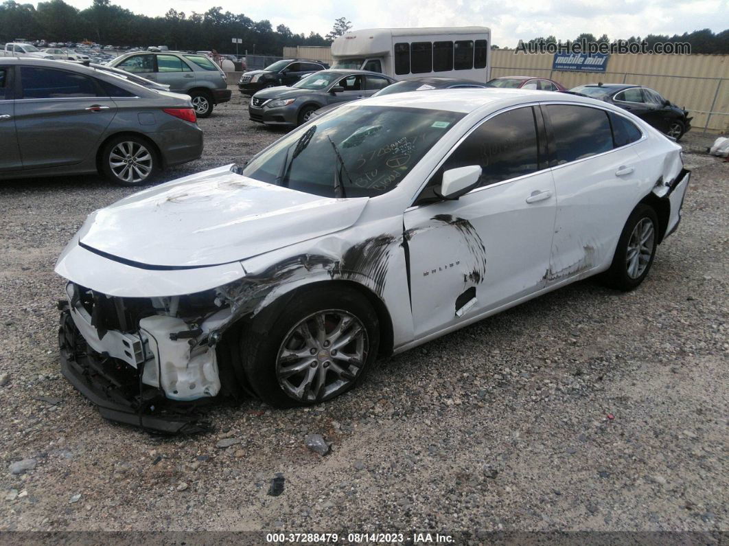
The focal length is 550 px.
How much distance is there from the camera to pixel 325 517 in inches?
90.8

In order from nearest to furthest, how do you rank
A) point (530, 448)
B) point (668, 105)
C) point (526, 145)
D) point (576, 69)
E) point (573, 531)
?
point (573, 531)
point (530, 448)
point (526, 145)
point (668, 105)
point (576, 69)

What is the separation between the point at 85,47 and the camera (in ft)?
157

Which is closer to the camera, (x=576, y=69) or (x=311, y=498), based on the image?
(x=311, y=498)

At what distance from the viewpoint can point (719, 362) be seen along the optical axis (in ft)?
11.8

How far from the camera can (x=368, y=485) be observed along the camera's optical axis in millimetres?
2490

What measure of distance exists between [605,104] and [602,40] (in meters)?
27.3

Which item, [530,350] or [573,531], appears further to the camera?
[530,350]

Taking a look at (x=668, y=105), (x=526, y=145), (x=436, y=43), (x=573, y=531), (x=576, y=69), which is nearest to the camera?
(x=573, y=531)

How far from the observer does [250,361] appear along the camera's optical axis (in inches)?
105

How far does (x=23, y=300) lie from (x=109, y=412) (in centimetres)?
204

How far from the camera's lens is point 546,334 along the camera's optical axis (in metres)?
3.93

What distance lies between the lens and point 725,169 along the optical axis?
11008 mm

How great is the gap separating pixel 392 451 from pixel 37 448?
1.71 metres

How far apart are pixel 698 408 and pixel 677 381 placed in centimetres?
29

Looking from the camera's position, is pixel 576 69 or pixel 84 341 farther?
pixel 576 69

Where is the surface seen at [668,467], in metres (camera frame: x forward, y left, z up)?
(2.63, -1.45, -0.93)

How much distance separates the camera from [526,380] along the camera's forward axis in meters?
3.35

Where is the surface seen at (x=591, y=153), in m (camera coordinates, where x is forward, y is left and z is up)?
(4.00, -1.65, 0.87)

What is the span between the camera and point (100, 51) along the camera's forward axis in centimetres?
4172

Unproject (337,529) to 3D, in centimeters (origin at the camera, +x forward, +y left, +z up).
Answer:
(226, 11, -105)

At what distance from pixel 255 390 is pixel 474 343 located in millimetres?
1651

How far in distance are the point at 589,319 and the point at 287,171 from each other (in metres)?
2.50
